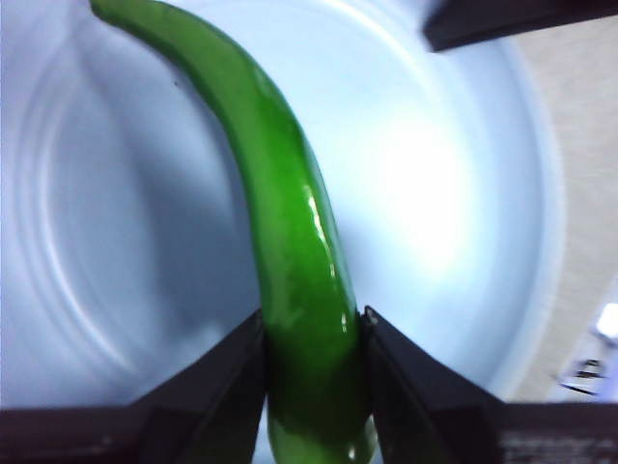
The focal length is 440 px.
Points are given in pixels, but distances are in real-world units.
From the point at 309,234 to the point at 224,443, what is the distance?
59 mm

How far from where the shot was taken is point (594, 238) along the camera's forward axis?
304mm

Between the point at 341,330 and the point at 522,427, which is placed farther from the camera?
the point at 341,330

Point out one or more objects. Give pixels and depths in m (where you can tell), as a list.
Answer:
- pepper (290, 250): 0.128 m
- blue plate (455, 185)

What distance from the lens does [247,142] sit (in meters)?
0.137

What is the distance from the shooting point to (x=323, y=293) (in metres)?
0.126

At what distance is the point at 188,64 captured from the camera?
15.1 cm

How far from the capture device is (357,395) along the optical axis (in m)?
0.127

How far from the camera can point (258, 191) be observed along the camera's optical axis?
0.133m

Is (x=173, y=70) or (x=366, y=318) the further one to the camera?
(x=173, y=70)

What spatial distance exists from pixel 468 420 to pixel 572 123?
0.308 meters

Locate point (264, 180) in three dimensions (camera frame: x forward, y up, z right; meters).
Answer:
(0.133, 0.016, -0.016)

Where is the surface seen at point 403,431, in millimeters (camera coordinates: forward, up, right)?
(103, -46, 20)

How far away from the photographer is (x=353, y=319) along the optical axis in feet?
0.427

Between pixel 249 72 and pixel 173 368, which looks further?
pixel 249 72

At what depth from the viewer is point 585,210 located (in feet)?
1.006

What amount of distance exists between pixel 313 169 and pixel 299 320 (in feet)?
0.155

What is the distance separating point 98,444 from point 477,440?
6.1 centimetres
